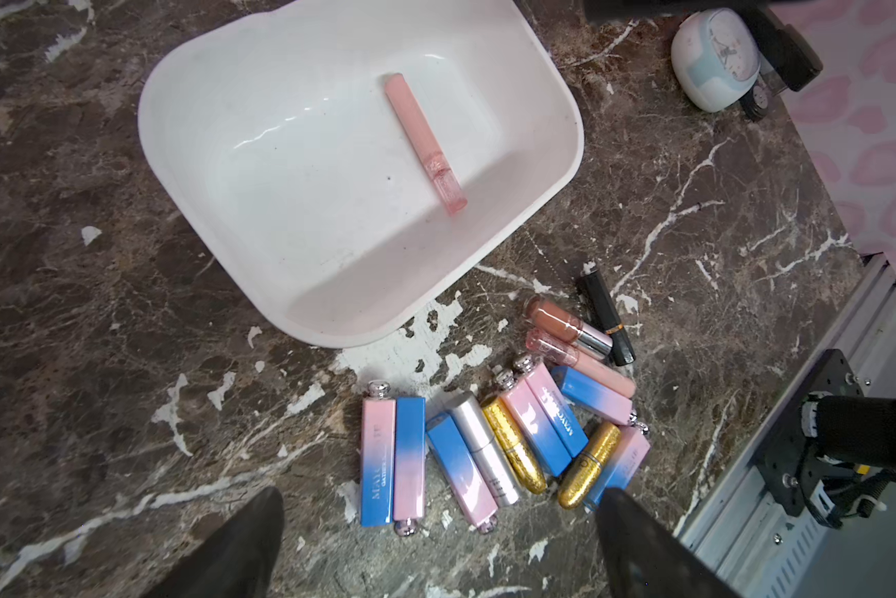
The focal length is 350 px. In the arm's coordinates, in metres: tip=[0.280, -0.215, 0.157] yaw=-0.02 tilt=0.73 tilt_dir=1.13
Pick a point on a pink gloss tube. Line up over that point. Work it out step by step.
Pink gloss tube: pixel (412, 119)
Spot straight below the gripper: (370, 434)
Gap right in the image ≈ 0.024 m
Gap up in the image ≈ 0.208 m
Image right, in the arm's axes = (cos(yaw), sin(yaw)) = (cos(-0.02), sin(-0.02)) = (1.000, -0.020)
Image up, in the arm's axes = (-sin(yaw), cos(yaw)) = (0.020, 1.000)
Move = gap right × image right + gap up × image up = 0.024 × (1.000, -0.020) + 0.208 × (0.020, 1.000) = (0.028, 0.208) m
New position = tip + move = (0.280, -0.215) + (0.028, 0.208) = (0.308, -0.007) m
Length of the move = √(0.028² + 0.208²) = 0.210 m
Lined up already (within 0.02 m)? 0.210 ≥ 0.02, so no
